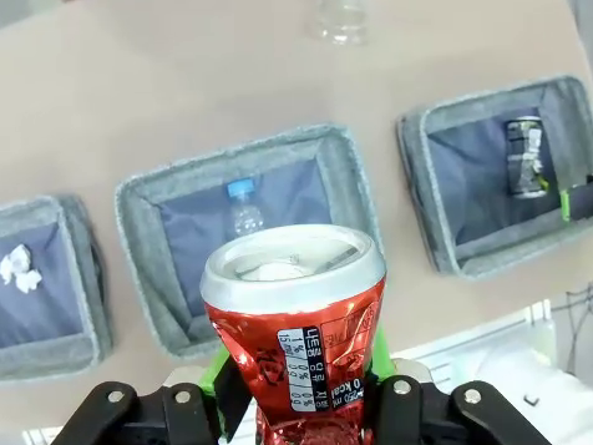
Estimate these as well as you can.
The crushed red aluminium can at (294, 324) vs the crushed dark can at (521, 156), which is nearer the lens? The crushed red aluminium can.
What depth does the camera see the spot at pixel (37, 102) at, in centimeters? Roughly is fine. About 54 cm.
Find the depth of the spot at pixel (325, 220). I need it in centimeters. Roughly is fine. About 59 cm.
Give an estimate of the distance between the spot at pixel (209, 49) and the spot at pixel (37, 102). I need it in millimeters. About 254 mm.
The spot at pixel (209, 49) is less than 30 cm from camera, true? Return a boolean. False
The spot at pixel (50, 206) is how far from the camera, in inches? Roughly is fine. About 20 in.
